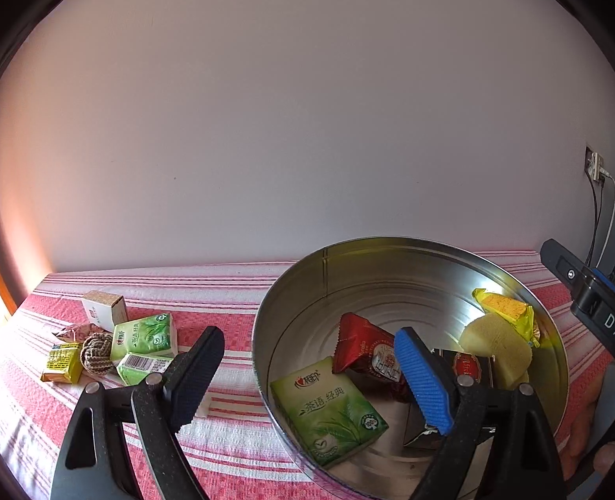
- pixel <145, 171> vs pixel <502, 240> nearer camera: Pixel <145, 171>
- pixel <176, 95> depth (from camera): 23.9 cm
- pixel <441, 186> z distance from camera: 31.4 cm
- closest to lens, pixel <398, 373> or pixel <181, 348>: Pixel <398, 373>
